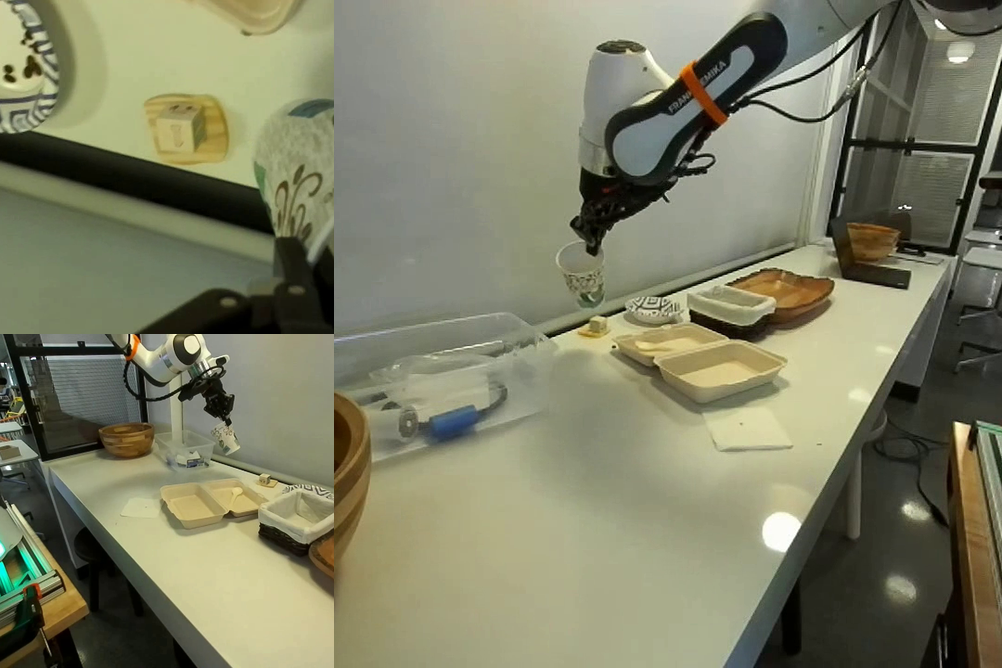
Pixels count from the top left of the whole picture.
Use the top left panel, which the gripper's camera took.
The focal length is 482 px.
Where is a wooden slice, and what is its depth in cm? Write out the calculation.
Position in the image: (214, 136)
Edge pixels: (184, 94), (190, 165)
Size in pixels = sqrt((190 - 184)**2 + (165 - 94)**2) = 71 px
Actual size ~ 6.2 cm
Distance from the camera = focal length * actual size / size in pixels = 482 * 6.2 / 71 = 42.1 cm
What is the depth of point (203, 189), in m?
0.48
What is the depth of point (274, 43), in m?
0.35
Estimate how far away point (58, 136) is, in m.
0.47
